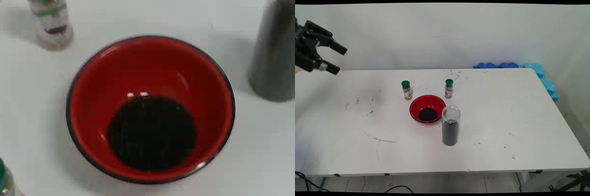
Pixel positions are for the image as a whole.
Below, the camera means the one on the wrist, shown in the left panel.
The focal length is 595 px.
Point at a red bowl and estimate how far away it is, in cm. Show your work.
Position in the image: (165, 62)
Opposite edges: (66, 109), (235, 109)
Size in pixels = 235 - 66 = 169 px
Real size ≈ 15.4 cm
Distance = focal length · real size / size in pixels = 595 · 15.4 / 169 = 54.2 cm
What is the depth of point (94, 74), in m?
0.566
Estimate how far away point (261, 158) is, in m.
0.595
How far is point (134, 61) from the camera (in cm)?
58.7
